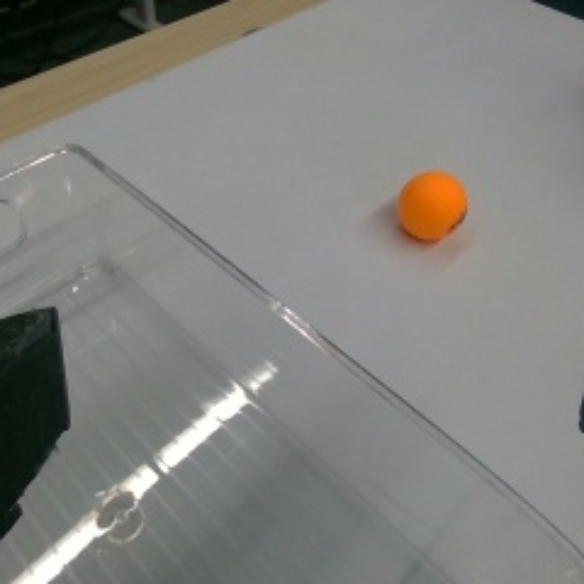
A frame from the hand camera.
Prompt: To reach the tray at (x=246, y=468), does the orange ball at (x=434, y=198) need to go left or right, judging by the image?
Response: left

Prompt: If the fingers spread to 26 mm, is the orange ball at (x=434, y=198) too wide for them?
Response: yep

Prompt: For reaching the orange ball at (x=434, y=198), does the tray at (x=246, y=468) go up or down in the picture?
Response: up

